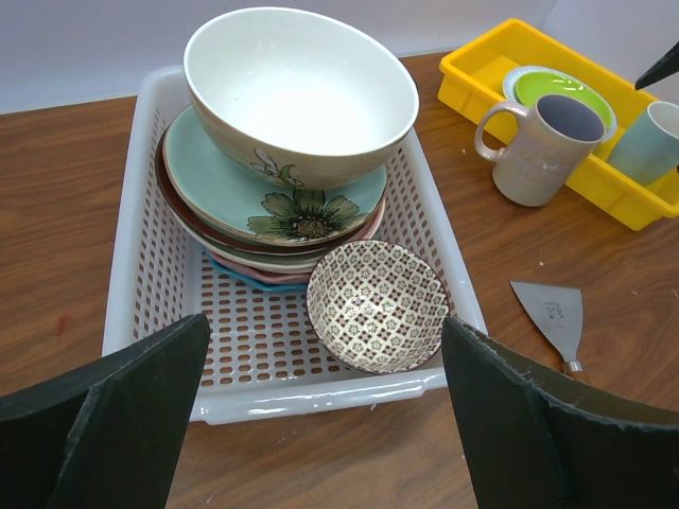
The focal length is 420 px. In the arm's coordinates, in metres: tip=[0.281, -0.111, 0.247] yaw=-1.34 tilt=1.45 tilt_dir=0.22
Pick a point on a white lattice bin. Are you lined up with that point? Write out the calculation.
White lattice bin: at (270, 368)
Going straight down, the gripper lands at: (291, 448)
Gap right in the image ≈ -0.024 m
Gap up in the image ≈ 0.064 m
Image right, in the arm's axes = (cos(yaw), sin(yaw)) = (cos(-1.34), sin(-1.34)) = (0.229, -0.973)
Image up, in the arm's axes = (-sin(yaw), cos(yaw)) = (0.973, 0.229)
Move = gap right × image right + gap up × image up = -0.024 × (0.229, -0.973) + 0.064 × (0.973, 0.229) = (0.057, 0.038) m
New position = tip + move = (0.281, -0.111) + (0.057, 0.038) = (0.338, -0.073) m
Distance to move = √(0.057² + 0.038²) = 0.069 m
Lined up (within 0.02 m)? 0.069 ≥ 0.02, so no
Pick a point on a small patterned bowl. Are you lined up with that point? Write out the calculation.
Small patterned bowl: at (378, 306)
Going straight down, the gripper lands at: (291, 448)
Gap right in the image ≈ 0.069 m
Gap up in the image ≈ 0.113 m
Image right, in the arm's axes = (cos(yaw), sin(yaw)) = (cos(-1.34), sin(-1.34)) = (0.229, -0.973)
Image up, in the arm's axes = (-sin(yaw), cos(yaw)) = (0.973, 0.229)
Move = gap right × image right + gap up × image up = 0.069 × (0.229, -0.973) + 0.113 × (0.973, 0.229) = (0.126, -0.041) m
New position = tip + move = (0.281, -0.111) + (0.126, -0.041) = (0.407, -0.152) m
Distance to move = √(0.126² + (-0.041)²) = 0.133 m
Lined up (within 0.02 m)? 0.133 ≥ 0.02, so no
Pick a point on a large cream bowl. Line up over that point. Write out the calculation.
Large cream bowl: at (298, 95)
Going straight down, the gripper lands at: (291, 448)
Gap right in the image ≈ -0.020 m
Gap up in the image ≈ 0.279 m
Image right, in the arm's axes = (cos(yaw), sin(yaw)) = (cos(-1.34), sin(-1.34)) = (0.229, -0.973)
Image up, in the arm's axes = (-sin(yaw), cos(yaw)) = (0.973, 0.229)
Move = gap right × image right + gap up × image up = -0.020 × (0.229, -0.973) + 0.279 × (0.973, 0.229) = (0.267, 0.083) m
New position = tip + move = (0.281, -0.111) + (0.267, 0.083) = (0.548, -0.028) m
Distance to move = √(0.267² + 0.083²) = 0.280 m
Lined up already (within 0.02 m)? 0.280 ≥ 0.02, so no
